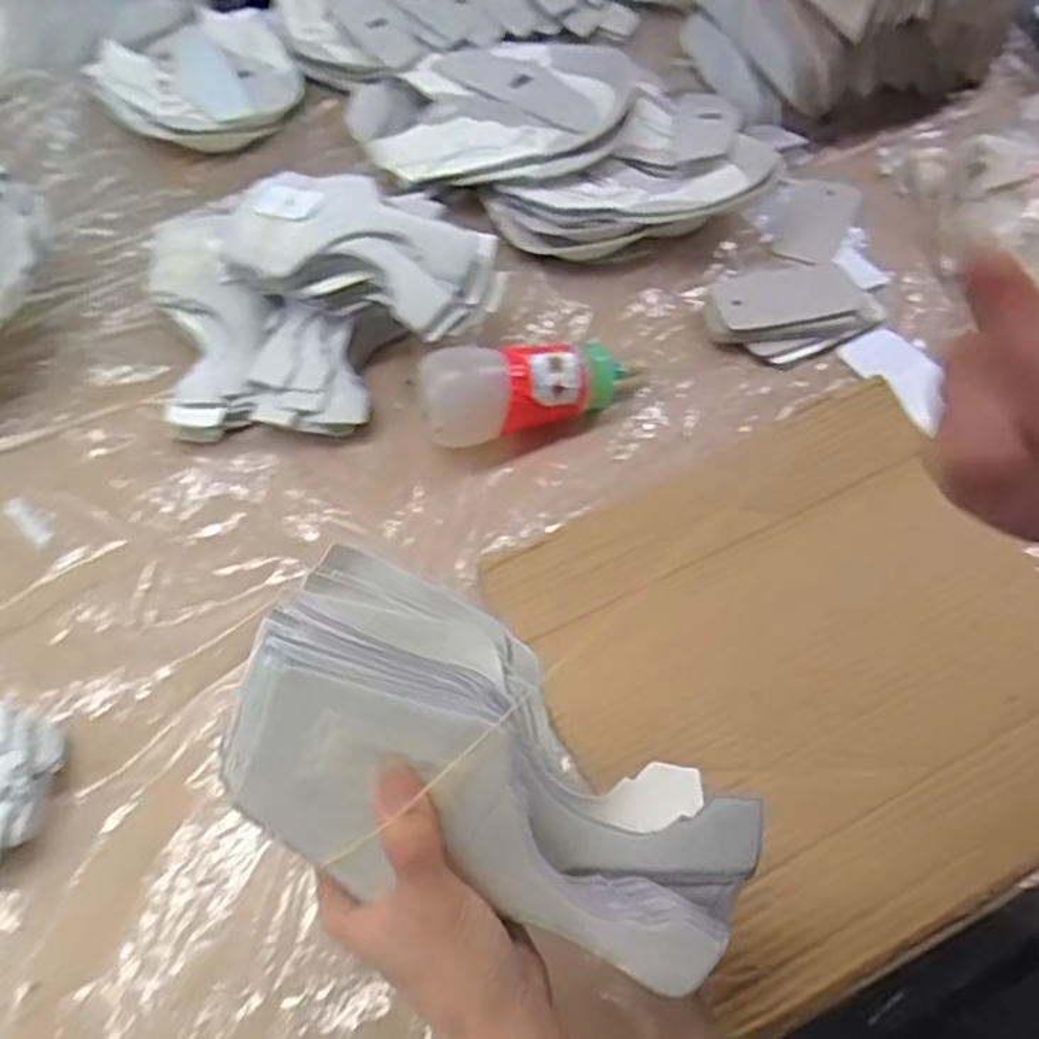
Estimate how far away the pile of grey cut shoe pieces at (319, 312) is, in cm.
58.9
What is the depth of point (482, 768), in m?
0.277
